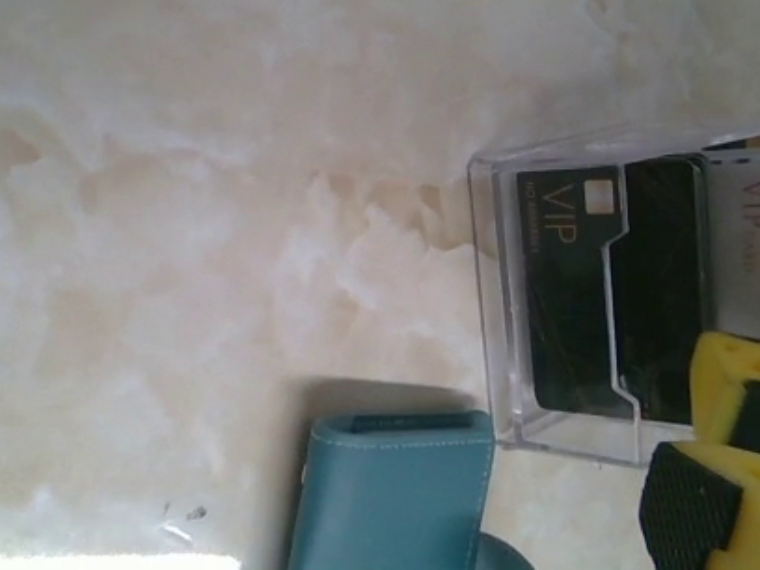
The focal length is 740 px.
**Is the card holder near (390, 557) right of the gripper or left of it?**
Right

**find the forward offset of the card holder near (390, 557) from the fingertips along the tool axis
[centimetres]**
8.1 cm

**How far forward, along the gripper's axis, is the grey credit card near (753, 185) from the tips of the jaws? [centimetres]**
14.8 cm

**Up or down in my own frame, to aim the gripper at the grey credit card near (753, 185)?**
Down

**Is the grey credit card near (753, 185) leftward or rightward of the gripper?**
Right

